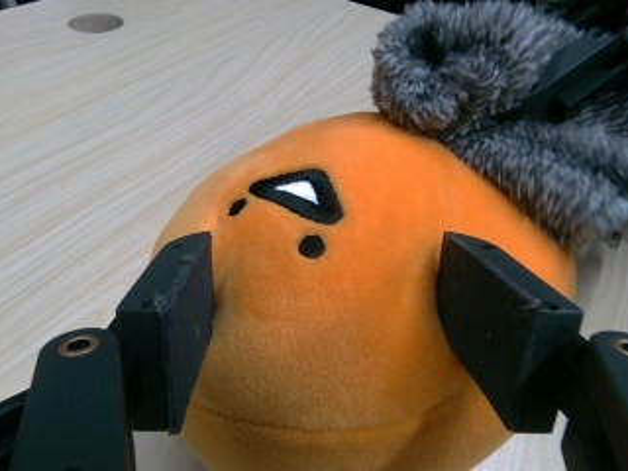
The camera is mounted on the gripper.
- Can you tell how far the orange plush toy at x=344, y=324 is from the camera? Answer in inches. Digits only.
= 3.5
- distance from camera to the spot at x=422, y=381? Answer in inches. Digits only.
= 3.5
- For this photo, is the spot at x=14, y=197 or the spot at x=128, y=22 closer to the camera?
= spot at x=14, y=197
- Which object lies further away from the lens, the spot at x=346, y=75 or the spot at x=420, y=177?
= spot at x=346, y=75
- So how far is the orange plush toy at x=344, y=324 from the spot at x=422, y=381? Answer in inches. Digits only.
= 0.8
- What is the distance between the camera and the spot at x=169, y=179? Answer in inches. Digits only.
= 9.8
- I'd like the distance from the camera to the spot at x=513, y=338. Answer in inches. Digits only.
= 2.8
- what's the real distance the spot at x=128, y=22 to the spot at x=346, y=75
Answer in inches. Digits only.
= 8.6
